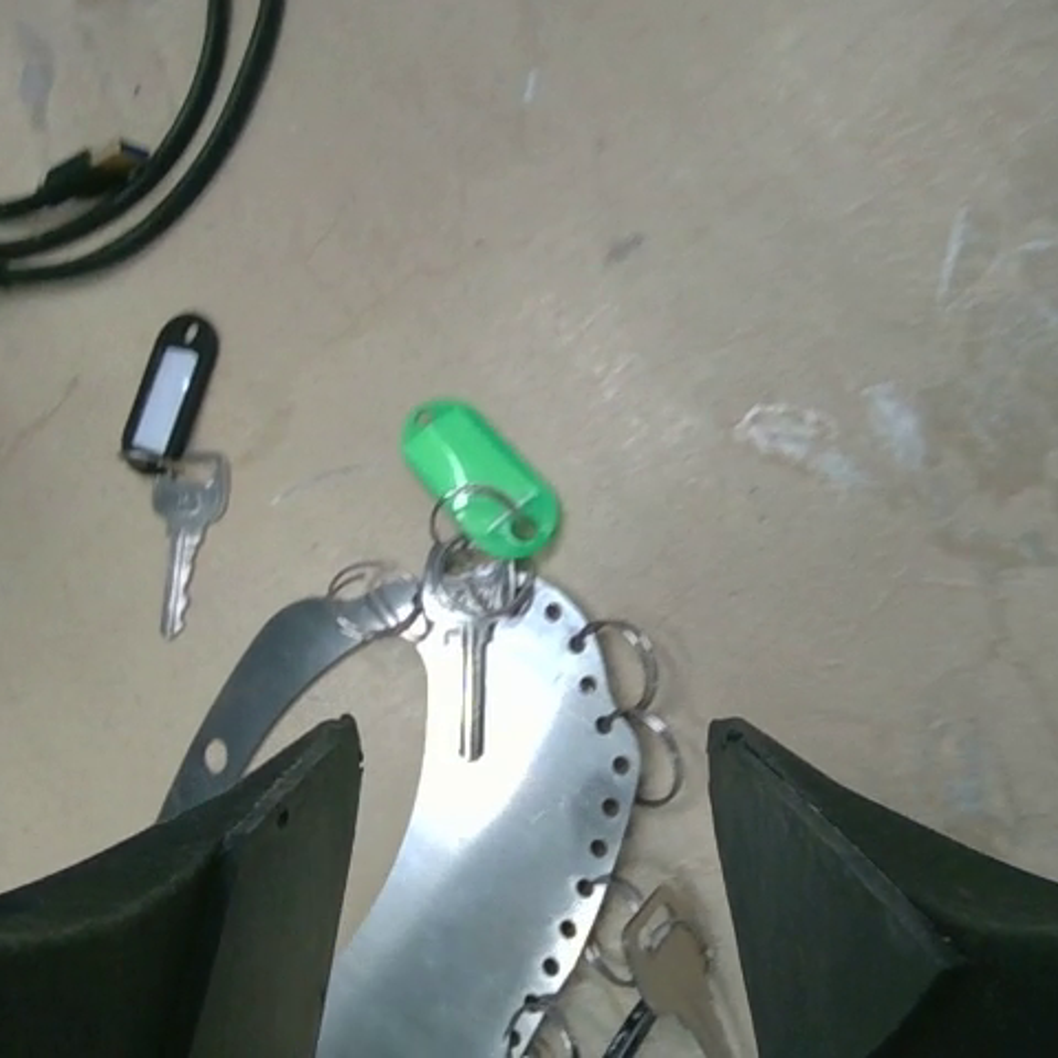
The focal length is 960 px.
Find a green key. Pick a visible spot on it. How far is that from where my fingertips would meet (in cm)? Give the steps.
Where the fingertips would meet: pixel (534, 712), depth ~ 14.8 cm
Green key: pixel (479, 479), depth ~ 23.0 cm
Forward = object depth - fingertip depth = 23.0 - 14.8 = 8.2 cm
Right of the fingertips ~ -1.4 cm
Down from the fingertips ~ -4.1 cm
Straight-line distance = sqrt(forward**2 + right**2 + down**2) = sqrt(8.2**2 + (-1.4)**2 + (-4.1)**2) = 9.3 cm
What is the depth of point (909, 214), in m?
0.21
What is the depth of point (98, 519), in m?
0.28
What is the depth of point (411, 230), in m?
0.25
